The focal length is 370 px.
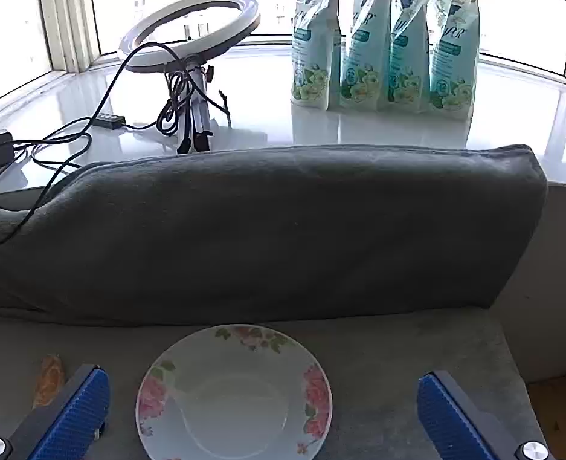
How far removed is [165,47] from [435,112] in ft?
1.27

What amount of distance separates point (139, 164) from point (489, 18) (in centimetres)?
117.0

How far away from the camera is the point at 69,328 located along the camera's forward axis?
406 millimetres

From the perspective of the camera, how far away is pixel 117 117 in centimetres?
44.0

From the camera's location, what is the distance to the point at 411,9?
38.5cm

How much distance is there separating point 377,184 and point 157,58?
1.216 feet

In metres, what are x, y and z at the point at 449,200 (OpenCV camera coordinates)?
(0.158, -0.030, 0.328)

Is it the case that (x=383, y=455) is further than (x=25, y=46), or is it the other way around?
(x=25, y=46)

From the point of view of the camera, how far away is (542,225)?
0.36 meters

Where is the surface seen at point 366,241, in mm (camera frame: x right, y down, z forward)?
(81, 10, 356)

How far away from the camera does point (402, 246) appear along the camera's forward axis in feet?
1.18

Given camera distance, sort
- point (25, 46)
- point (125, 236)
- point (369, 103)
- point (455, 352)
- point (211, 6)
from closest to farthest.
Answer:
point (125, 236)
point (455, 352)
point (369, 103)
point (211, 6)
point (25, 46)

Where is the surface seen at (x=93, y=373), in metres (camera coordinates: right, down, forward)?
(-0.055, 0.041, 0.093)

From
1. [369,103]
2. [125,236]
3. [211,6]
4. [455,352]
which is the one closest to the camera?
[125,236]

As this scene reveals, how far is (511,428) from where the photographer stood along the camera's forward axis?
288mm

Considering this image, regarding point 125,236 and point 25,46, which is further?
point 25,46

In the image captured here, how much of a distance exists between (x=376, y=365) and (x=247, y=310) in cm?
15.6

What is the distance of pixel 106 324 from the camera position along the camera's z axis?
0.41m

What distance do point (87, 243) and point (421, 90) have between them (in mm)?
436

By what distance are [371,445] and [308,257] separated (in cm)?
19.2

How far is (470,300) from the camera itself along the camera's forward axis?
41.6 centimetres

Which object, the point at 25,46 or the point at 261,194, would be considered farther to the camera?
the point at 25,46

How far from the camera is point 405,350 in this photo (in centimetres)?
38.1
